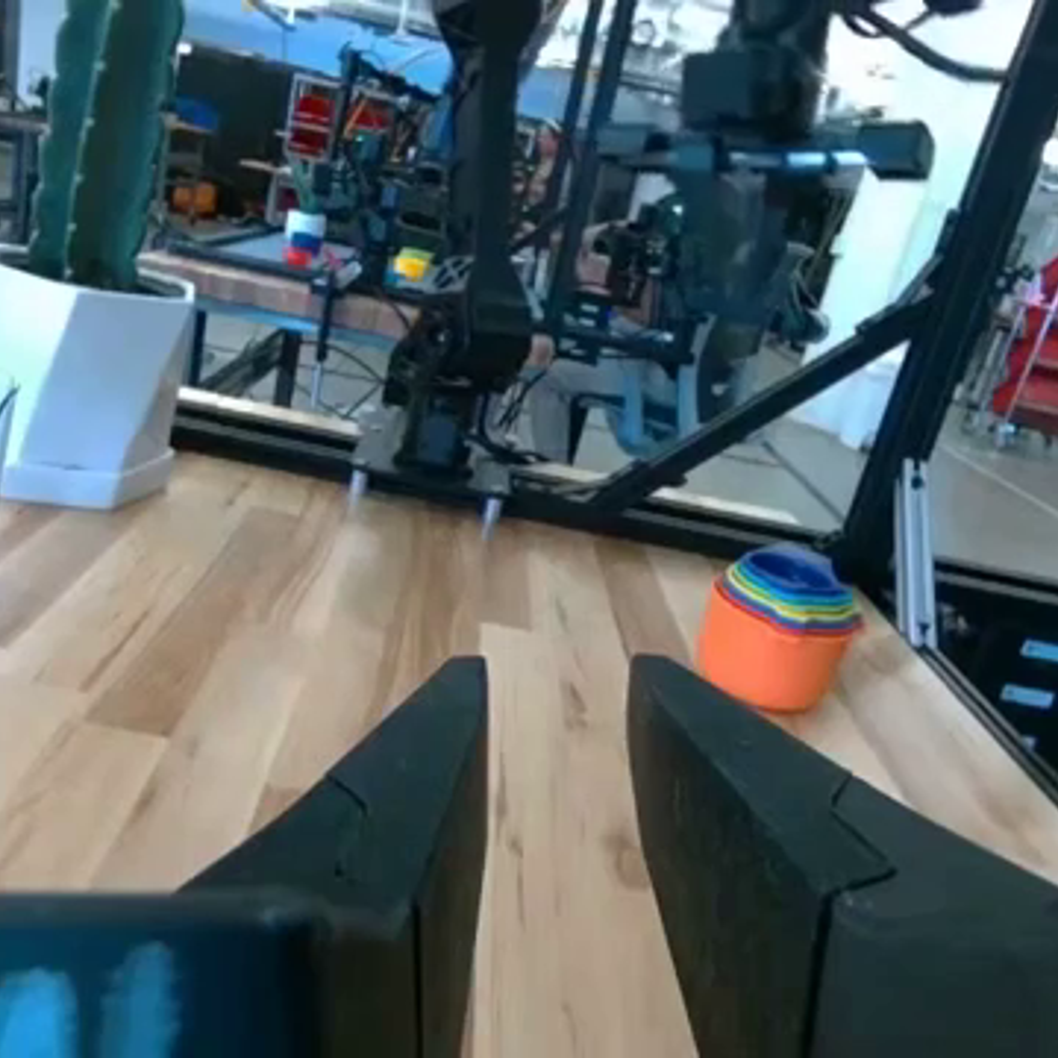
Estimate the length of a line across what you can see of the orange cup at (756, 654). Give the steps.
True size: about 7.6 cm
Edge pixels: (701, 636), (832, 679)
Size in the image = sqrt((832 - 701)^2 + (679 - 636)^2) = 138 px
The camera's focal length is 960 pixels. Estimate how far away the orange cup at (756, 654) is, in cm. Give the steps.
Depth = focal length * true size / size in the image = 960 * 7.6 / 138 = 52.9 cm
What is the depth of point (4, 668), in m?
0.425
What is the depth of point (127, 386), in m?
0.589
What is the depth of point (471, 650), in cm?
54.0
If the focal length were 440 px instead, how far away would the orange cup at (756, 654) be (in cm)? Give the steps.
Depth = focal length * true size / size in the image = 440 * 7.6 / 138 = 24.2 cm
